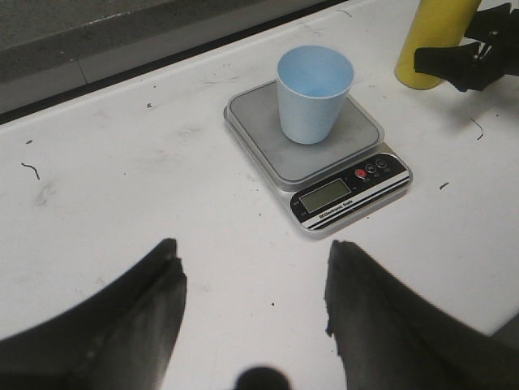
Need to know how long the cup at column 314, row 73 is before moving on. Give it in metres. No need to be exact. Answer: Best guess, 0.10 m.
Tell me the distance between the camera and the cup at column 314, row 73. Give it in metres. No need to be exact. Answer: About 0.42 m.
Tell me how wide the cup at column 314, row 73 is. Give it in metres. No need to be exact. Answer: Best guess: 0.07 m.
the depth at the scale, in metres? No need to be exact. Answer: Approximately 0.43 m.
